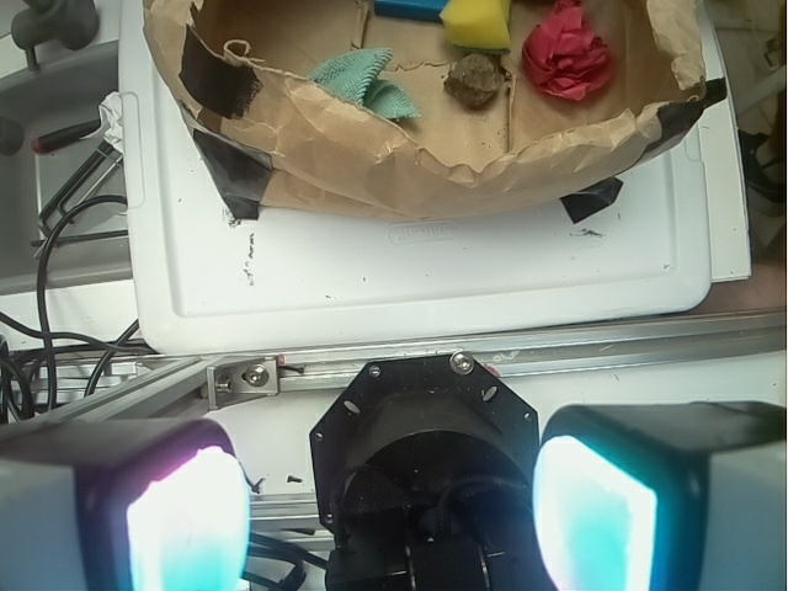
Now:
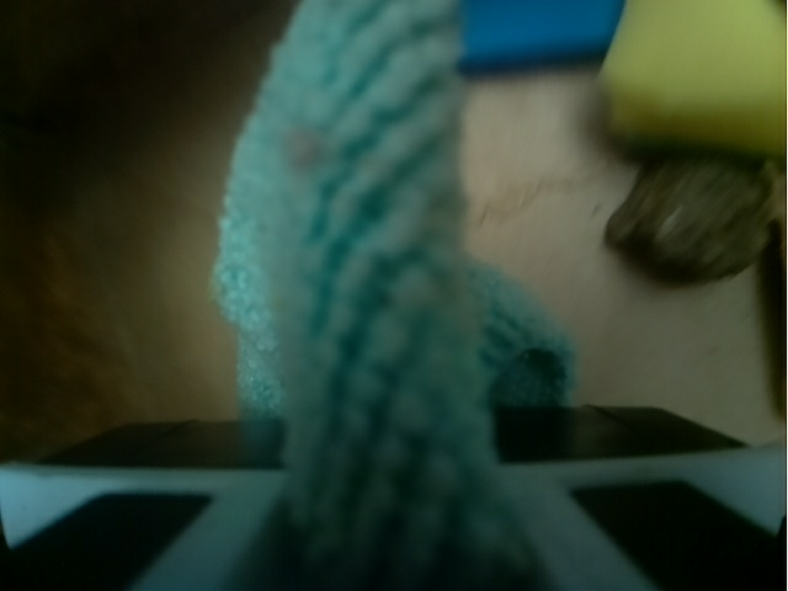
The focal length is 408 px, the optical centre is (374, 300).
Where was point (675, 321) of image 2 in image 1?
[465, 126]
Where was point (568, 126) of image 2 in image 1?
[441, 42]
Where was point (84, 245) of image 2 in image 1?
[230, 32]
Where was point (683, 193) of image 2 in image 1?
[464, 59]
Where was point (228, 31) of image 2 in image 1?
out of view
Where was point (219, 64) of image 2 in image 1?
out of view
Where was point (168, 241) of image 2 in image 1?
[269, 42]
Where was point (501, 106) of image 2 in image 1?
[418, 29]
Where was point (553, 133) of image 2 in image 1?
[435, 44]
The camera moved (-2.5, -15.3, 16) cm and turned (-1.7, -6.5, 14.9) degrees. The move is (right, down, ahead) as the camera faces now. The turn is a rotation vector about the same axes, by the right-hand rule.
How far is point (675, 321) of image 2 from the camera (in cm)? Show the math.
In image 1: (465, 126)
Lens distortion: too large to triangulate
Depth ≈ 11.1 cm
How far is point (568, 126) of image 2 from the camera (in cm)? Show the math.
In image 1: (441, 42)
Lens distortion: too large to triangulate
Depth ≈ 11.1 cm
